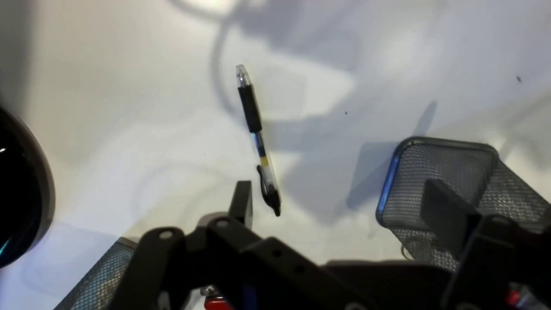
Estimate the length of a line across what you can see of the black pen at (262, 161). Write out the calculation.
Physical span ≈ 14.1 cm
Edges: (238, 65), (276, 215)
Apparent span = √((276 - 238)² + (215 - 65)²) = 155 px
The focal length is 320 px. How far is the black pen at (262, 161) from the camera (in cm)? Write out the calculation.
Distance from the camera = focal length · physical span / apparent span = 320 · 14.1 / 155 = 29.1 cm
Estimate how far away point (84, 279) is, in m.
0.273
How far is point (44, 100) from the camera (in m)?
0.257
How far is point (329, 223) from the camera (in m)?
0.316
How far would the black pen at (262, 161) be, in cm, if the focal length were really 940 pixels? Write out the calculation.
Distance from the camera = focal length · physical span / apparent span = 940 · 14.1 / 155 = 85.5 cm
